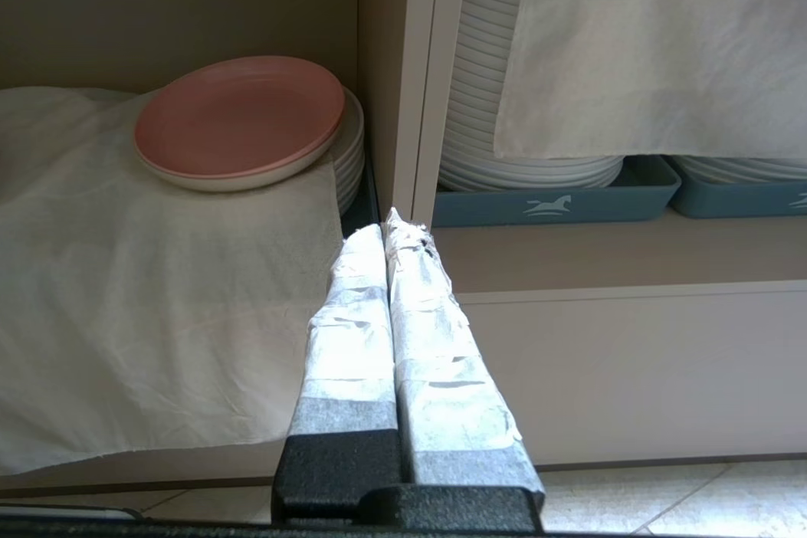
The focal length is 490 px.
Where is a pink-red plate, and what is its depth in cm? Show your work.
Location: (237, 125)
Endpoints: (135, 143), (343, 105)
Apparent span = sqrt((343 - 135)^2 + (143 - 105)^2) = 211 px
Actual span: about 18.0 cm
Depth = focal length * actual span / apparent span = 490 * 18.0 / 211 = 41.8 cm
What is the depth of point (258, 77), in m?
0.499
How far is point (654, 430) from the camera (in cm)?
59.4
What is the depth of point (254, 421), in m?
0.468
